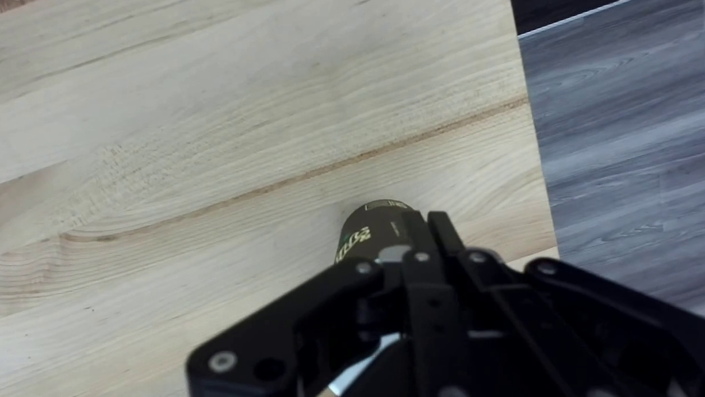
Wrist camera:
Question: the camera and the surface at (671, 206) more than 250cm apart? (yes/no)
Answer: No.

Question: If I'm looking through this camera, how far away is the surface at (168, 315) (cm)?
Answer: 30.2cm.

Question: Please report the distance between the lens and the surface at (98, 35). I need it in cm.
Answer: 23.9cm.

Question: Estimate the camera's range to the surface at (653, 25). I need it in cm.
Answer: 109.6cm.

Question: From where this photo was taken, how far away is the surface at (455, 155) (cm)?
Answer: 27.5cm.

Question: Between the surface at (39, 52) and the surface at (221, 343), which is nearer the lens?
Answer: The surface at (221, 343).

